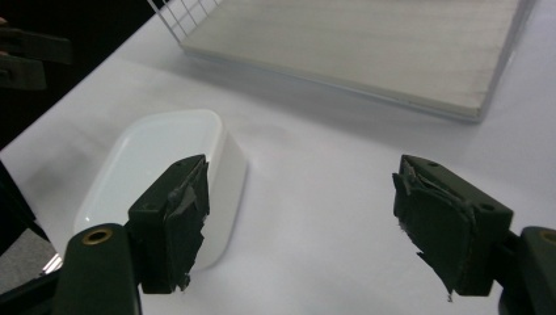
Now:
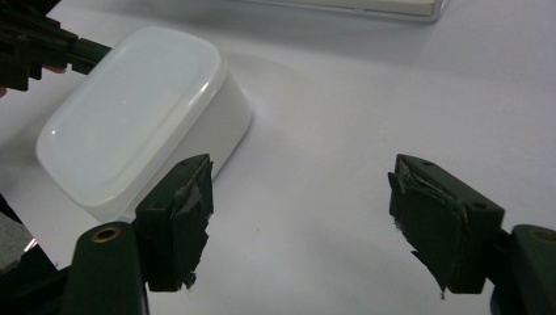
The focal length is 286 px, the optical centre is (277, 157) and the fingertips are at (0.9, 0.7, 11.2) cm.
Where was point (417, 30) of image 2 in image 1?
[461, 128]
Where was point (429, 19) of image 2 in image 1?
[474, 119]
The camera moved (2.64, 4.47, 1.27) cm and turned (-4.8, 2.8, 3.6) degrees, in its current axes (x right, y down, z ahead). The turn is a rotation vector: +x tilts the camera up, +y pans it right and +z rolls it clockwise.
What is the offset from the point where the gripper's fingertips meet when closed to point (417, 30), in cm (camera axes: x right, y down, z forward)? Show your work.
In image 1: (461, 128)
Lens distortion: small
Corrected for the turn = (461, 128) rotated by (4.8, -2.8, -3.6) degrees = (441, 94)
Disparity in y = 94 - 30 = 64 px
Pixels from centre = 94 - 157 = -63 px
Depth = (focal length * move down - pixels from centre * move ahead) / disparity = (286 * 4.47 - (-63) * 1.27) / 64 = (1278.42 - (-80.01)) / 64 = 1358.43 / 64 = 21.2 cm
Right of the camera = (x - centre x) * depth / focal length = (417 - 277) * 21.2 / 286 = 10.4 cm
Down from the camera = (y - centre y) * depth / focal length = (30 - 157) * 21.2 / 286 = -9.4 cm
From the fingertips = (right, down, depth) - fingertips = (10.4, -9.4, 21.2) - (0.9, 0.7, 11.2) = (9.5, -10.1, 10.0) cm
Between the fingers? no
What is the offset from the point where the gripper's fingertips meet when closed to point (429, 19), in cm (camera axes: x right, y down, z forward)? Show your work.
In image 1: (474, 119)
Lens distortion: small
Corrected for the turn = (474, 119) rotated by (4.8, -2.8, -3.6) degrees = (454, 84)
Disparity in y = 84 - 19 = 65 px
Pixels from centre = 84 - 157 = -73 px
Depth = (focal length * move down - pixels from centre * move ahead) / disparity = (286 * 4.47 - (-73) * 1.27) / 65 = (1278.42 - (-92.71)) / 65 = 1371.13 / 65 = 21.1 cm
Right of the camera = (x - centre x) * depth / focal length = (429 - 277) * 21.1 / 286 = 11.2 cm
Down from the camera = (y - centre y) * depth / focal length = (19 - 157) * 21.1 / 286 = -10.2 cm
From the fingertips = (right, down, depth) - fingertips = (11.2, -10.2, 21.1) - (0.9, 0.7, 11.2) = (10.3, -10.9, 9.9) cm
Between the fingers? no
